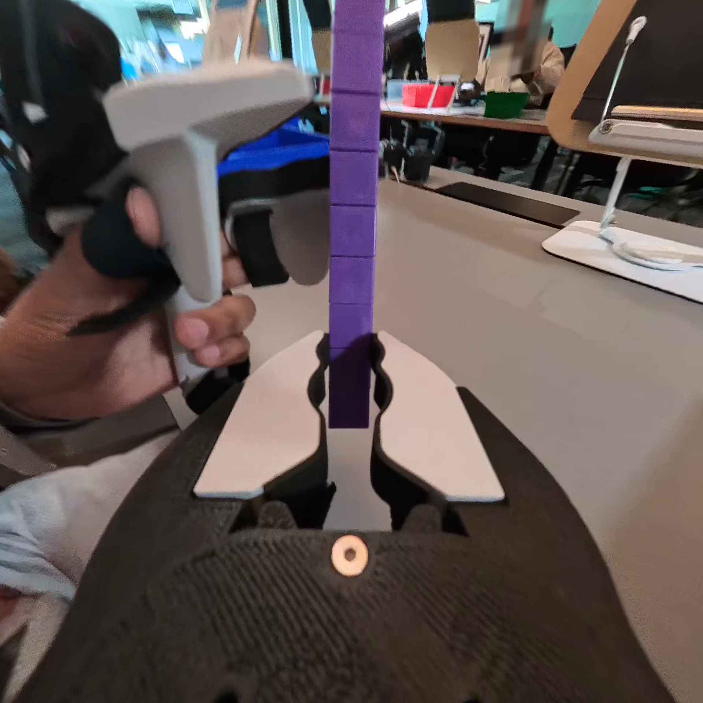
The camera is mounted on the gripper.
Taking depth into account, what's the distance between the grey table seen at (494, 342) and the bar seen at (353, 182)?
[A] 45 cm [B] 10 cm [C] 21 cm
[C] 21 cm

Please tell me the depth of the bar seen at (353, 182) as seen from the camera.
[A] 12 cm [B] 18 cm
[A] 12 cm

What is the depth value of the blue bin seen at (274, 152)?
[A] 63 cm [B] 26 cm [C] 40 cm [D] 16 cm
[C] 40 cm

